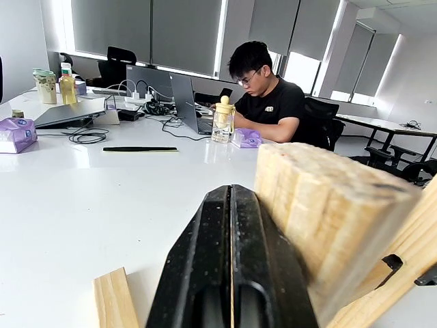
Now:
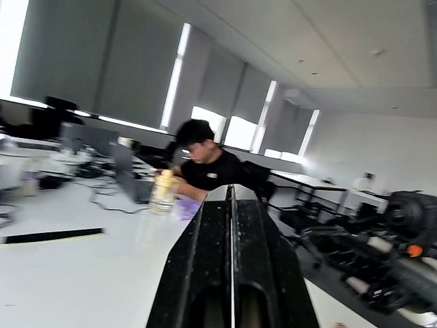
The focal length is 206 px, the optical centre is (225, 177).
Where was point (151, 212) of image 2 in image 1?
[214, 140]
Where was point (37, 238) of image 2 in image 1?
[127, 149]
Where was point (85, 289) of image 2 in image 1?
[170, 182]
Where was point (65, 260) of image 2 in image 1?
[151, 164]
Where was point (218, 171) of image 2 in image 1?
[277, 105]
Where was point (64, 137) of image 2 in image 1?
[130, 79]
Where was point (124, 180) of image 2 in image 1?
[187, 113]
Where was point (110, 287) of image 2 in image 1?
[189, 183]
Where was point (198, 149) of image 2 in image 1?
[253, 79]
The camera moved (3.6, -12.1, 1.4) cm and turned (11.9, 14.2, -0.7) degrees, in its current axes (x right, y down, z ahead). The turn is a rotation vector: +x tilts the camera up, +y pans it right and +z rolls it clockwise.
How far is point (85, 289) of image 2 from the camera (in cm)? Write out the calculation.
Same point in image 1: (170, 182)
Lens distortion: small
Corrected for the turn = (170, 182) rotated by (-11.9, -14.2, 0.7) degrees = (107, 228)
Disparity in y = 228 - 289 = -61 px
Pixels from centre = 228 - 177 = 51 px
Depth = (focal length * move down - pixels from centre * move ahead) / disparity = (206 * (-12.1) - 51 * 1.4) / (-61) = (-2492.6 - 71.4) / (-61) = -2564 / (-61) = 42.0 cm
